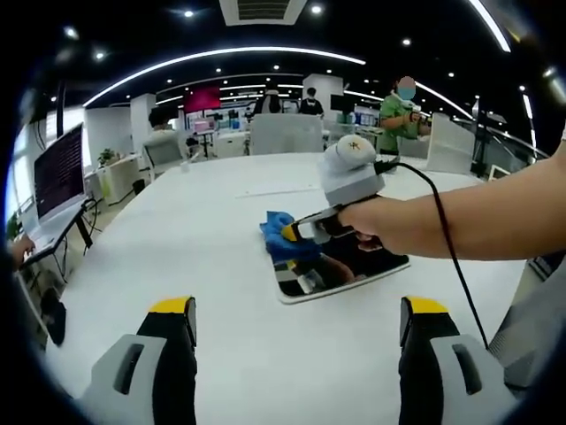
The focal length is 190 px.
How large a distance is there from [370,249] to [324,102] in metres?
6.426

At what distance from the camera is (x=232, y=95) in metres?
5.215

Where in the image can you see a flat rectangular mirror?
(340,270)

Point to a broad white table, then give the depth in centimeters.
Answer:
(203, 257), 30.6 centimeters

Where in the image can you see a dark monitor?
(60, 173)

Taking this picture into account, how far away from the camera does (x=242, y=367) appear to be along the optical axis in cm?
14.8

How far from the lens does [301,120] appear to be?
3.711 feet

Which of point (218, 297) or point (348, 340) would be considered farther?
point (218, 297)

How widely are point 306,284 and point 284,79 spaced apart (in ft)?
22.601

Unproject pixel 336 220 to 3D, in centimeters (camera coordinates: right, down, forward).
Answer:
(5.5, 0.4, 22.8)

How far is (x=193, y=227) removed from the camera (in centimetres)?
39.0

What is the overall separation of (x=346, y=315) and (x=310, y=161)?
820 mm

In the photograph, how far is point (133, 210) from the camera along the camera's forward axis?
47.4 cm

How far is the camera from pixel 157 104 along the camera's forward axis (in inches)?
175.76

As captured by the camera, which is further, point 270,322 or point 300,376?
point 270,322

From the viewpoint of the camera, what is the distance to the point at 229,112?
16.258 ft

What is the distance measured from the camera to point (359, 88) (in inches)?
201.32

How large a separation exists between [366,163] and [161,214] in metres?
0.530

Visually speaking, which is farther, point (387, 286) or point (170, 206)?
point (170, 206)

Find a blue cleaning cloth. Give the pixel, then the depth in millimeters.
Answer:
[281,237], 313 millimeters

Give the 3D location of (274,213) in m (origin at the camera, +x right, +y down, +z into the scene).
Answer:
(-0.035, -0.005, 0.359)
